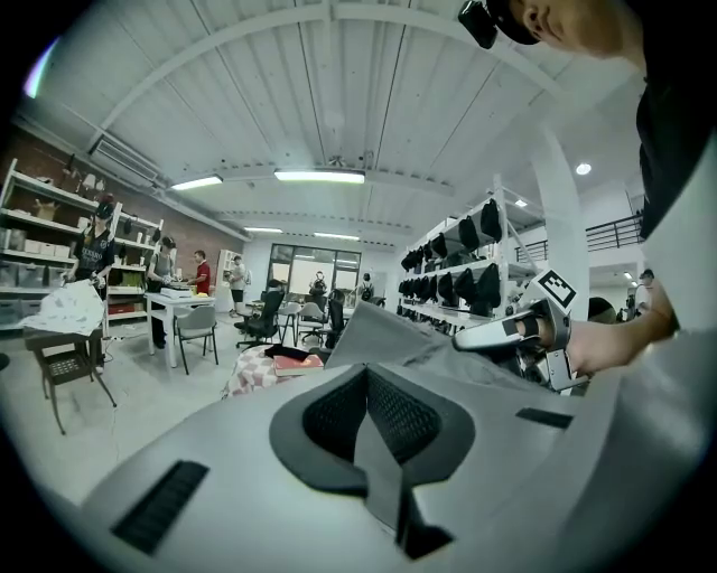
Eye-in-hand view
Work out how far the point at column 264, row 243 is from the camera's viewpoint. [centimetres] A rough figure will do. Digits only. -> 457
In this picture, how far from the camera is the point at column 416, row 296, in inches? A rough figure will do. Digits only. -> 79
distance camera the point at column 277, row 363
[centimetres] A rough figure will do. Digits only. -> 83
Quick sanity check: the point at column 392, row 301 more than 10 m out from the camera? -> No.
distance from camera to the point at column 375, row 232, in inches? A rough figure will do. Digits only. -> 169
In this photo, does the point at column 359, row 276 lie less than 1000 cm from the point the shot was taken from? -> Yes.
